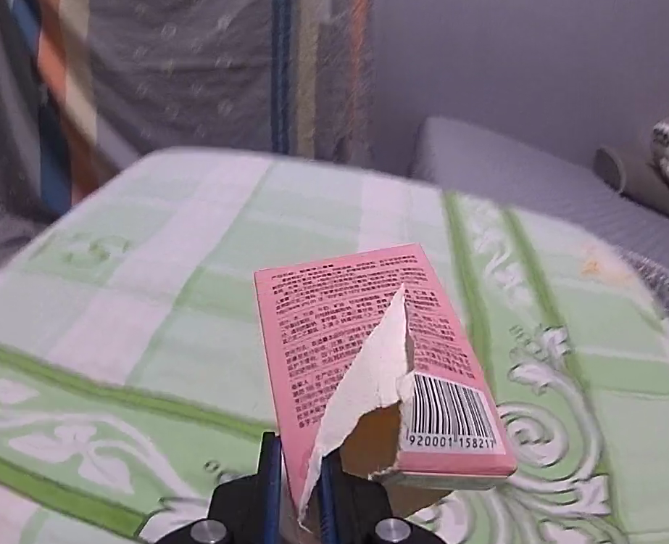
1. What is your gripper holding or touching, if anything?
A torn pink box
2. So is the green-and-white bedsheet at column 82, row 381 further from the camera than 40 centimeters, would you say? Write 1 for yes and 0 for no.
0
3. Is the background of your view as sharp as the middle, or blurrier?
Somewhat blurrier
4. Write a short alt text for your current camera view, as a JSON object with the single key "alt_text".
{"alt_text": "A torn pink box with printed text and a barcode at a robot gripper's fingertips, above a green-and-white patterned cloth."}
